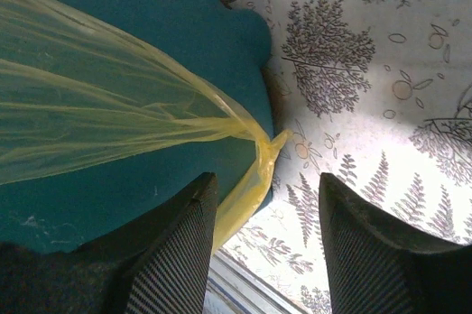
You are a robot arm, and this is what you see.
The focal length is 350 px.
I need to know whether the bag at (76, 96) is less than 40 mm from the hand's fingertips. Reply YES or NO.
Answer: NO
